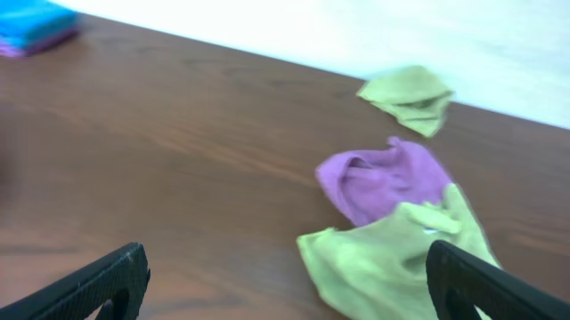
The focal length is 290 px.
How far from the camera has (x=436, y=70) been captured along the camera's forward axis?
0.621m

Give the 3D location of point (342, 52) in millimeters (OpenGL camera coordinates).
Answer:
(135, 240, -647)

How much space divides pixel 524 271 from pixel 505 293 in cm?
43.2

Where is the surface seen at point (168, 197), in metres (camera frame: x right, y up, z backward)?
(-0.154, -0.053, -0.390)

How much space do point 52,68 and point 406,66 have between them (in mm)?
717

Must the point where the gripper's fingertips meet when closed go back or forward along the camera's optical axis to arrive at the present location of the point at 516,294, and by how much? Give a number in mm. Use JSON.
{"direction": "back", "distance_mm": 34}

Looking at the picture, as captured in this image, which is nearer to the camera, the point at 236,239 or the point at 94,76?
the point at 236,239

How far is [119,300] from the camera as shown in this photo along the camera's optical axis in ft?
0.272

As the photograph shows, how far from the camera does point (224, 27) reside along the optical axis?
26.61 inches

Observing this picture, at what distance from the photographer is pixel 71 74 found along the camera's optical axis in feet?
1.783

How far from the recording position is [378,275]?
31.5cm

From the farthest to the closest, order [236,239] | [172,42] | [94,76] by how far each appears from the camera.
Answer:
[172,42]
[94,76]
[236,239]

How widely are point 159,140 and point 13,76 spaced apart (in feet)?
1.053

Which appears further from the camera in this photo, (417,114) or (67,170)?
(417,114)

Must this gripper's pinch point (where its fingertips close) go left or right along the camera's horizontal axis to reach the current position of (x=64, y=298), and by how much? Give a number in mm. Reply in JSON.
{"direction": "left", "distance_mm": 47}

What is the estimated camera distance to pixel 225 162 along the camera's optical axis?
1.458 feet

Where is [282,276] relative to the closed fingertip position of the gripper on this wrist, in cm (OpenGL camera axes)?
(0.1, -10.3, -24.3)

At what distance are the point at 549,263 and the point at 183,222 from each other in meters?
0.494

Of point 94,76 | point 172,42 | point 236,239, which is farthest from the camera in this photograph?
point 172,42

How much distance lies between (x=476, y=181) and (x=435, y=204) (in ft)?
0.466

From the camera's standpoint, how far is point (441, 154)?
51.7 centimetres

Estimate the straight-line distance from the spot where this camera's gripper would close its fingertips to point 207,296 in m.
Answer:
0.259

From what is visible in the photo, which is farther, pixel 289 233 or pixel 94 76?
pixel 94 76

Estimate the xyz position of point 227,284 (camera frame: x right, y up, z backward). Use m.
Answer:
(-0.062, -0.141, -0.324)

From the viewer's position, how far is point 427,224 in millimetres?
356

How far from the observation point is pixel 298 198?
1.363ft

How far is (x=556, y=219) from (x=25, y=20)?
992mm
